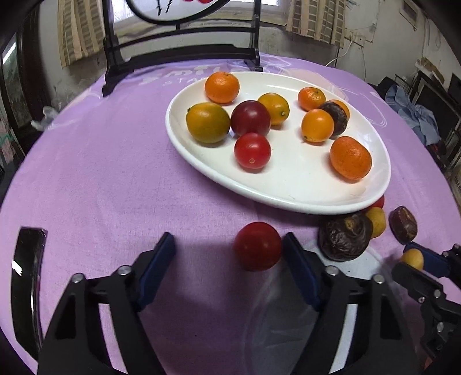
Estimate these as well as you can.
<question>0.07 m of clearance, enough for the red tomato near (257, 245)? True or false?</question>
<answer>True.</answer>
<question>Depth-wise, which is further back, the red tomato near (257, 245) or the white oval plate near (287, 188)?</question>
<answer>white oval plate</answer>
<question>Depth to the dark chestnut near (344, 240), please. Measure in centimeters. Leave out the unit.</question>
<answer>9.9</answer>
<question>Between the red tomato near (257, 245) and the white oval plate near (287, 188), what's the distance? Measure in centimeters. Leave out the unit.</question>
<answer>6.2</answer>
